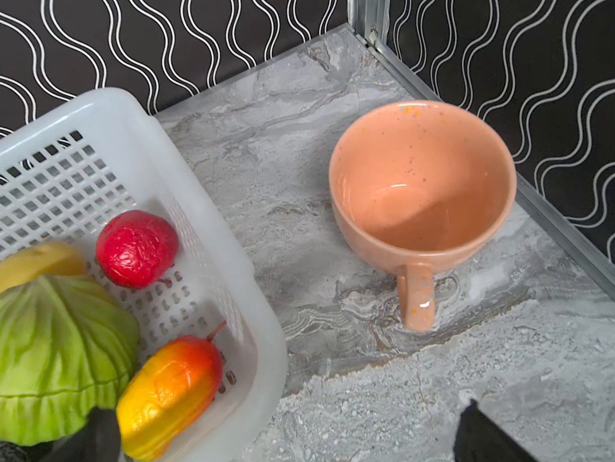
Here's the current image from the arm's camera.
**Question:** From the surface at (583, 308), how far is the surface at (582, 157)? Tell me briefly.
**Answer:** I get 122 mm.

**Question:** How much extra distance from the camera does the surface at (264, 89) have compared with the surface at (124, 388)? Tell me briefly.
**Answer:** My estimate is 182 mm.

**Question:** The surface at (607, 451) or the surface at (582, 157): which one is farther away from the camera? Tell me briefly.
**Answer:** Farther: the surface at (582, 157)

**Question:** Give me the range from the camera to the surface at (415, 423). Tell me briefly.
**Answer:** 231 mm or so.

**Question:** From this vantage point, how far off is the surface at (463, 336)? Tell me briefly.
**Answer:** I'd estimate 254 mm.

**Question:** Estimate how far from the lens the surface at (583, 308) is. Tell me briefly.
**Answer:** Somewhere near 255 mm.

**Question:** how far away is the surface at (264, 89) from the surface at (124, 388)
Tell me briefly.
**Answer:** roughly 317 mm

